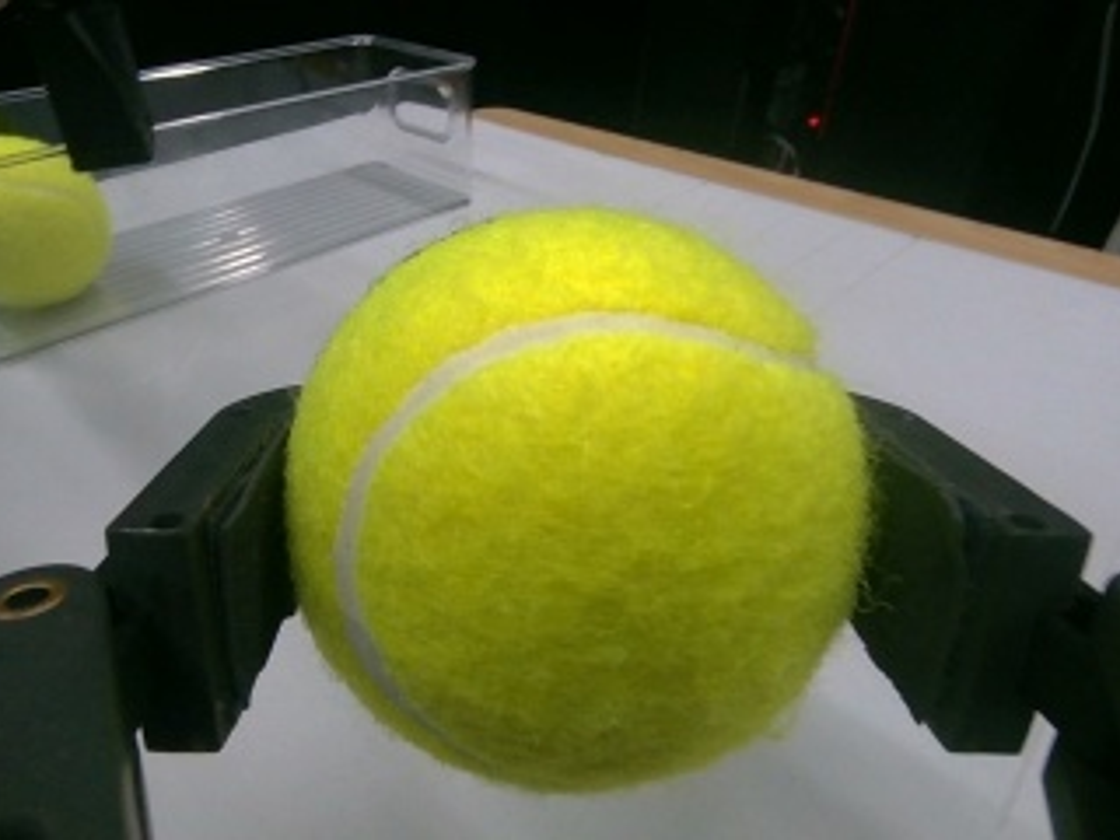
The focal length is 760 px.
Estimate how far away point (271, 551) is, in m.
0.08
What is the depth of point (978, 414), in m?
0.26
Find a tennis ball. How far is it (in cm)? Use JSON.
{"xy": [575, 463], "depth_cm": 5.6}
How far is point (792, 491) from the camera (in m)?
0.06
